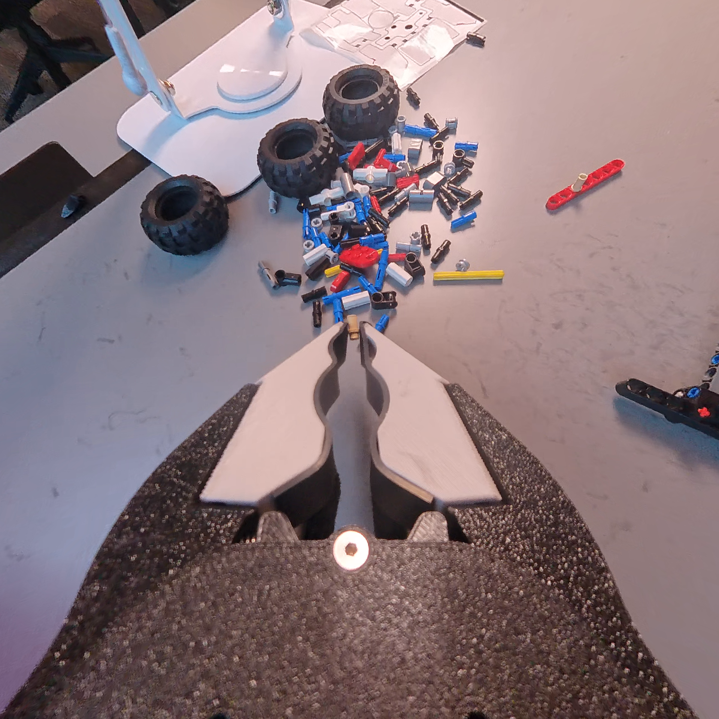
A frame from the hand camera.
How far into the scene is the red beam located at <588, 184>, counting from the camera? In inches, please. Leave out the unit.

7.4

Tell me how far into the scene the yellow axle located at <469, 275> sits, measured from the camera. In inches, please. Leave out the unit.

7.0

Which one is more distant from the lens: the spot at pixel <716, 525> or the spot at pixel <52, 351>?

spot at pixel <52, 351>

What is the distance between the spot at pixel <0, 466> and the tabletop located at <117, 370>, measured point to point? In inches, please. Leave out the unit.

3.2

